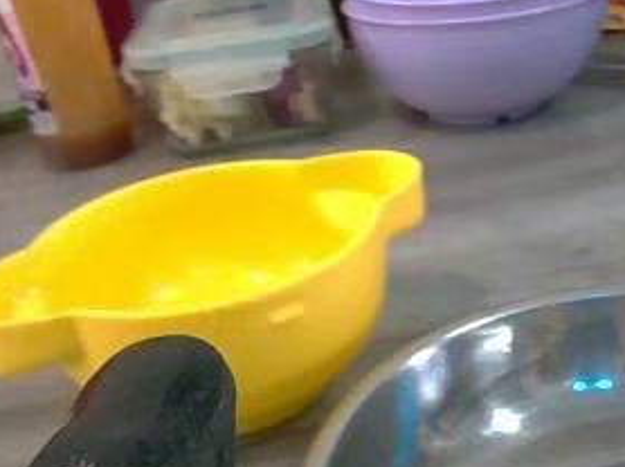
Measure the spot at (387, 463) to the spot at (111, 450), straight line. In mm, please. Reply in plain English.
Answer:
The spot at (111, 450) lies at a distance from the spot at (387, 463) of about 148 mm.
What depth does the camera see the spot at (248, 216) at? In mm, please. Reply in plain English.
Answer:
The depth of the spot at (248, 216) is 311 mm.
What distance is the spot at (111, 450) from the camera at? In mm, please. Reply in plain English.
Answer:
The range from the camera to the spot at (111, 450) is 75 mm.
